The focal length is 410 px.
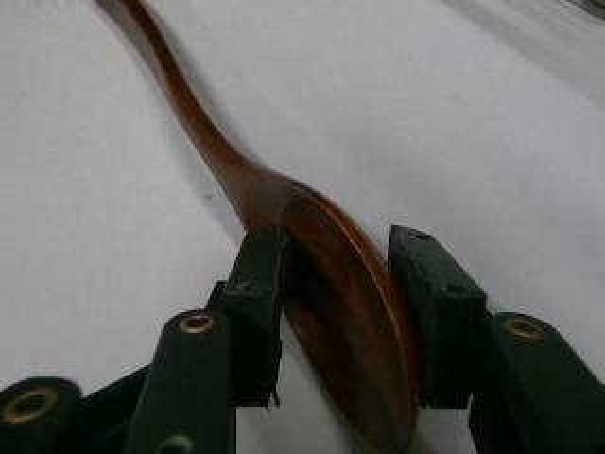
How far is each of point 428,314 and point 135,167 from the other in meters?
0.099

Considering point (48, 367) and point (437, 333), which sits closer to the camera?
point (437, 333)

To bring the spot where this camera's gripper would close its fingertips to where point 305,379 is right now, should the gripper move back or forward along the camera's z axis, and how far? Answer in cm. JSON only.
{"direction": "back", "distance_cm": 2.6}

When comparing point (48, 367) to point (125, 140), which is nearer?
point (48, 367)

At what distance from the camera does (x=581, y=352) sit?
0.334 ft

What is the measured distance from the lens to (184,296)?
0.366 feet

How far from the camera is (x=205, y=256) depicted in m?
0.115

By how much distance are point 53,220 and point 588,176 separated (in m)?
0.158

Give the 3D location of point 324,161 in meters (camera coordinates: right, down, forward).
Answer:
(0.007, -0.020, 0.125)

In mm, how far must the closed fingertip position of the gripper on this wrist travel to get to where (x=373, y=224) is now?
16

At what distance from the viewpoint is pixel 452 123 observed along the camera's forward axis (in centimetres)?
12.7

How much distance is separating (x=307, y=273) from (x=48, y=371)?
0.246 feet

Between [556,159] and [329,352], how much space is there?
0.090 metres

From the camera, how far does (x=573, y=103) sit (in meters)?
0.128

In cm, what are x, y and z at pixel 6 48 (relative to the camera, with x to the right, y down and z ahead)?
(-10.9, -6.6, 14.8)

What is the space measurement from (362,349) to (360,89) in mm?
87

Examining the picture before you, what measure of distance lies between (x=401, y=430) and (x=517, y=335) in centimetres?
2.7

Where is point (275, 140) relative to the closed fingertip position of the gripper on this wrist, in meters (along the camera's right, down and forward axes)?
(-0.015, -0.033, 0.015)

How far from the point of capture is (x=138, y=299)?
11.2 cm

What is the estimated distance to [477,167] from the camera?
12.1cm

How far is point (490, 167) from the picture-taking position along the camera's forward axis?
12.1cm

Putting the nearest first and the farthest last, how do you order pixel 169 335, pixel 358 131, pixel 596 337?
pixel 169 335 → pixel 596 337 → pixel 358 131

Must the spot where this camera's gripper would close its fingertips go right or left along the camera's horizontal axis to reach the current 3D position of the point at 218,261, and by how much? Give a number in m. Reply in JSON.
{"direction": "left", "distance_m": 0.030}

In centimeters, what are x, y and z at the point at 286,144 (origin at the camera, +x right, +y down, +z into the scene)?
(-0.5, -2.5, 12.7)

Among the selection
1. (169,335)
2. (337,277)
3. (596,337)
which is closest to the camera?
(169,335)

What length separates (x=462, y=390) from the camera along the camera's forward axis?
71 millimetres

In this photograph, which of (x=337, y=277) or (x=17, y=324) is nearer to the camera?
(x=337, y=277)
